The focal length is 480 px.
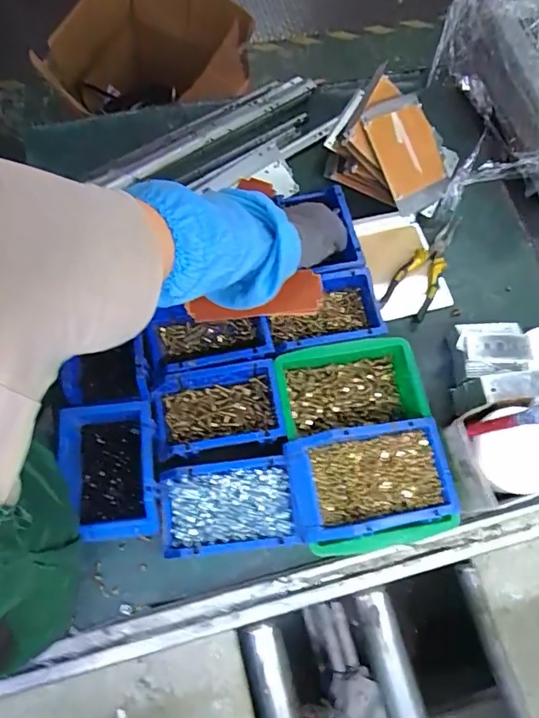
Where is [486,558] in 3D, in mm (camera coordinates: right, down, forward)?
(282, 260, 629)

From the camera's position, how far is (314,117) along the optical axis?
0.842 metres

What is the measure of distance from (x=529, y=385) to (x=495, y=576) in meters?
0.251

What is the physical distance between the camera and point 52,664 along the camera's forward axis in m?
0.565

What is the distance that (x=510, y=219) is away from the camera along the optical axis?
784mm

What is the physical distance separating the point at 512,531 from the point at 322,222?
475mm

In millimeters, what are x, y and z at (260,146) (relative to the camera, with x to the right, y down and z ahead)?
(-14, -337, 767)

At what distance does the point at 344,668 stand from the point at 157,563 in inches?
16.97

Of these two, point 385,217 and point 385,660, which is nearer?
point 385,660

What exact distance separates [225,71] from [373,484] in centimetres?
125.5

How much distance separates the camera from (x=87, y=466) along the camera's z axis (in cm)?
60.0

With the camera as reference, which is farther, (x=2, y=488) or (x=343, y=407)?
(x=343, y=407)

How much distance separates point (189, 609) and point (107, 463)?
0.672 ft

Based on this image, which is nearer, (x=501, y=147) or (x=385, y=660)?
(x=385, y=660)

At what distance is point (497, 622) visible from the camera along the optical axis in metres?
0.604

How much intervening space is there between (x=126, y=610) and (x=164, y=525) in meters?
0.108

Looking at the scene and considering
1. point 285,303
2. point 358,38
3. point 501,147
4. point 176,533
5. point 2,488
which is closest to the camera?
point 2,488

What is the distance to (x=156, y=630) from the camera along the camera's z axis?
0.581 metres

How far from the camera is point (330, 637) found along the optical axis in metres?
0.824

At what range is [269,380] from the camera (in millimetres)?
622

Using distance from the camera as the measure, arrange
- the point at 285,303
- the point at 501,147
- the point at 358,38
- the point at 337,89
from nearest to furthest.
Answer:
the point at 285,303 → the point at 501,147 → the point at 337,89 → the point at 358,38

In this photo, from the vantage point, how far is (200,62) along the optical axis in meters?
1.409

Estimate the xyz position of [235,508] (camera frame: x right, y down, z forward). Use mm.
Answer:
(-40, 176, 570)
